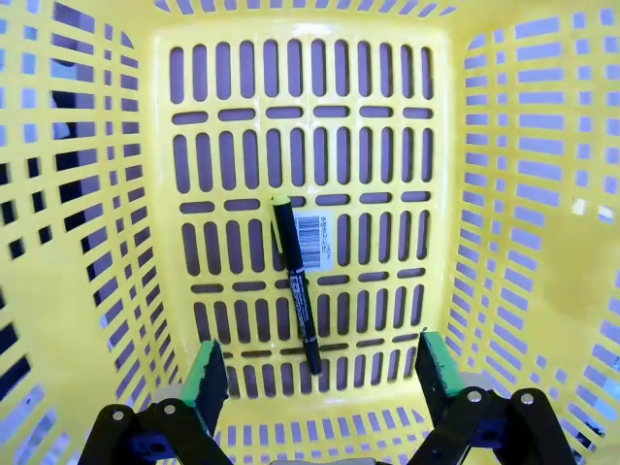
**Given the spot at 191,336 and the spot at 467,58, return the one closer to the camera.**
The spot at 467,58.

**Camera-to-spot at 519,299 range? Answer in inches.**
I'd estimate 7.0 inches.

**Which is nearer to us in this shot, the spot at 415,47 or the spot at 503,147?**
The spot at 503,147 is in front.

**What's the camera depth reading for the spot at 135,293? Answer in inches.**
Depth: 7.6 inches.

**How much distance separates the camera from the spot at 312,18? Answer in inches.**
7.9 inches, roughly.

